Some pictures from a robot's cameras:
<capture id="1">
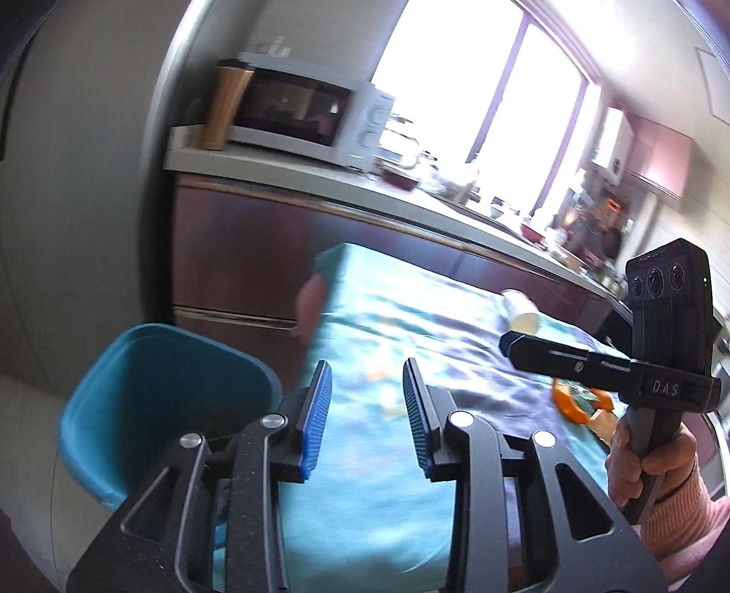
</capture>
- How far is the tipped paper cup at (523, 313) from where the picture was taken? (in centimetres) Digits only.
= 39.6
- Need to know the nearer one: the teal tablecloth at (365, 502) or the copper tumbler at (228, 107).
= teal tablecloth
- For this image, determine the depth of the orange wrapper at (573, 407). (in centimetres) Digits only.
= 27.1
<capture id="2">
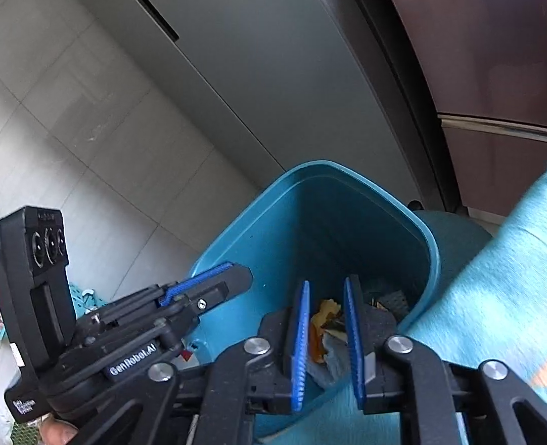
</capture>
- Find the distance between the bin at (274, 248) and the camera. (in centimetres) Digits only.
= 32.5
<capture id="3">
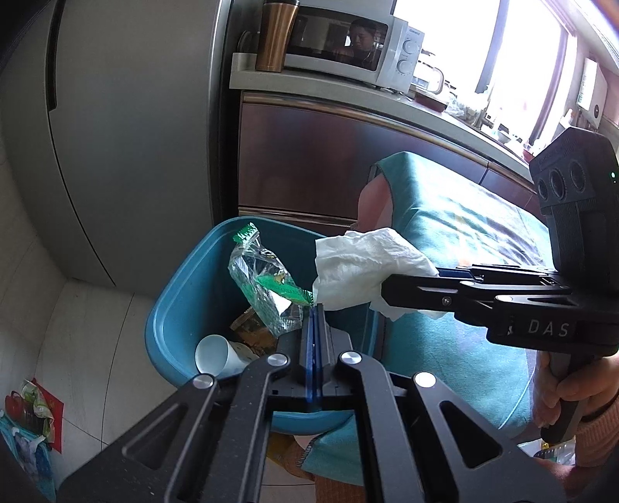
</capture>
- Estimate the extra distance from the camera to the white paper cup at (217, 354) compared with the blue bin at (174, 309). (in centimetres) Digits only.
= 4.7
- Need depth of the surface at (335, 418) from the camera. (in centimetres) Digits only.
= 13.7
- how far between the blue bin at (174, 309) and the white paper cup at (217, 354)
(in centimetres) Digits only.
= 8.2
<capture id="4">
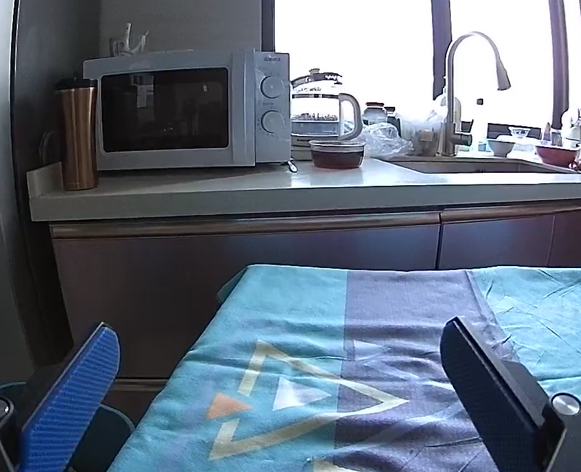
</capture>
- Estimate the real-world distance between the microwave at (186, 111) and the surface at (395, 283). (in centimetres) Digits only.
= 55.0
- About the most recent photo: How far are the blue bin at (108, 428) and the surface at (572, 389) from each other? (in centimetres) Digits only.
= 41.8
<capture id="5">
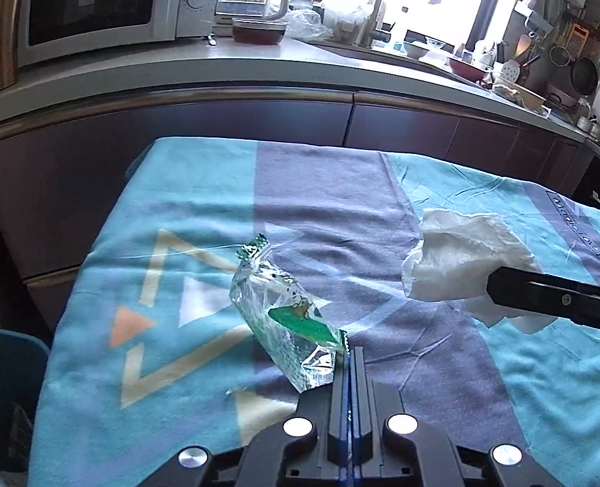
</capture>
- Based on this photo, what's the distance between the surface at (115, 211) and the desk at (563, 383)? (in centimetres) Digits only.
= 40.9
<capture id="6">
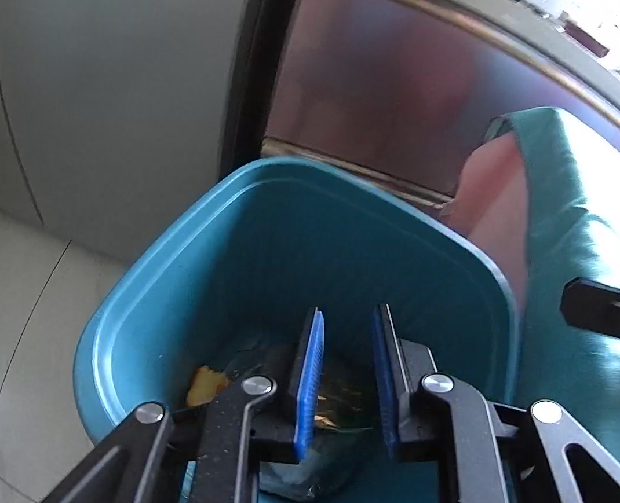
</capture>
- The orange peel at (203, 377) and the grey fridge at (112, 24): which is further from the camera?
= grey fridge
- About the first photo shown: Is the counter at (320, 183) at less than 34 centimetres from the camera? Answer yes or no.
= no
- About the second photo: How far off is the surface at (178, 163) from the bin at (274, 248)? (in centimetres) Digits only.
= 105.5
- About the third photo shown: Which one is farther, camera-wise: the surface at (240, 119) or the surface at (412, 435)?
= surface at (240, 119)
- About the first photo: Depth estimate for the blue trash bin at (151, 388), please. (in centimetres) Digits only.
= 24.4
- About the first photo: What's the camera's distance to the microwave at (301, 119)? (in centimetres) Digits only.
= 59.6
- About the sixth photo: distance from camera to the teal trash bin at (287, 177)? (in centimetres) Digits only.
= 21.5
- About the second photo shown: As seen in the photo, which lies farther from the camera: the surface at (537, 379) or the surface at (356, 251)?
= surface at (356, 251)
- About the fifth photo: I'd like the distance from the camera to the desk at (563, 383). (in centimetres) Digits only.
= 19.2
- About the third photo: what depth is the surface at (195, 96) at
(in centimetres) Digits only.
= 33.8
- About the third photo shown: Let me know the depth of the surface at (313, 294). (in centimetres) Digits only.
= 14.0
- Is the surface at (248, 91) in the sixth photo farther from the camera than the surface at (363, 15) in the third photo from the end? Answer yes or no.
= no
